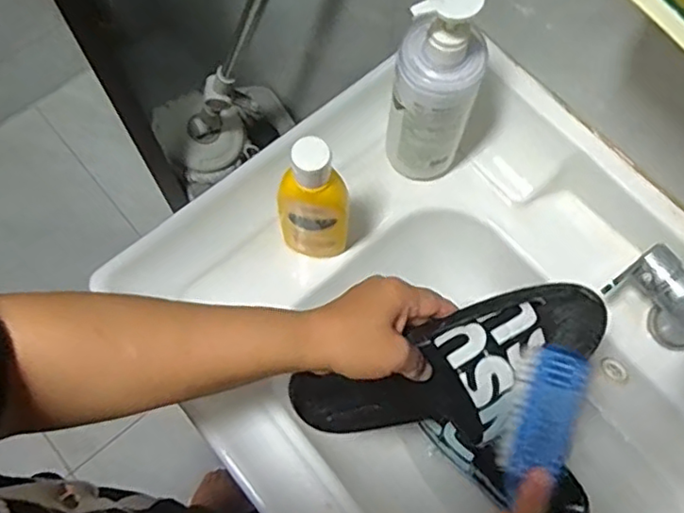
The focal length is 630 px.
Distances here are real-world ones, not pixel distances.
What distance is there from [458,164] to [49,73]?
56.60 inches

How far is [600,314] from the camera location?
47.9 cm

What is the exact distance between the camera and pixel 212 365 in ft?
1.35

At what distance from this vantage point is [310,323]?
43.7 centimetres

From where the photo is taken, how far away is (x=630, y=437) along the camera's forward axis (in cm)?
68.5

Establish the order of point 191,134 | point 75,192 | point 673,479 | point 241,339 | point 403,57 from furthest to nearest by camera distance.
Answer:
point 75,192 → point 191,134 → point 673,479 → point 403,57 → point 241,339

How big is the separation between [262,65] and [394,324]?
1036mm

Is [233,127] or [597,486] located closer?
[597,486]

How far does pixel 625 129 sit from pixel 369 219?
271 millimetres

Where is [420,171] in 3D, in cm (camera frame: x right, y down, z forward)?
(8.3, -9.0, 66.9)

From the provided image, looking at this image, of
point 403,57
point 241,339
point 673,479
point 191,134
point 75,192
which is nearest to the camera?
point 241,339

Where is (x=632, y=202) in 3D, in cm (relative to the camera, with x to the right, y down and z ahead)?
(29.9, -5.6, 64.9)

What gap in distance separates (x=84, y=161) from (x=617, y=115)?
138.7 centimetres

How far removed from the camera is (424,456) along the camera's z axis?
697mm

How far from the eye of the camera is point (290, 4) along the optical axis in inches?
48.38

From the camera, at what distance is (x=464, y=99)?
56.2cm

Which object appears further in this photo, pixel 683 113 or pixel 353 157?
pixel 353 157

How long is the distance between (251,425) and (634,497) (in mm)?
415

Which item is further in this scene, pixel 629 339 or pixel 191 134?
pixel 191 134

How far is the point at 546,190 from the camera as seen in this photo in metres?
0.69

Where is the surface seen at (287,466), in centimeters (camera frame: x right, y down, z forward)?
(-5.0, 19.4, 58.5)

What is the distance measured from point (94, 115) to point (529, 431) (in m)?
1.54

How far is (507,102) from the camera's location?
2.213 ft
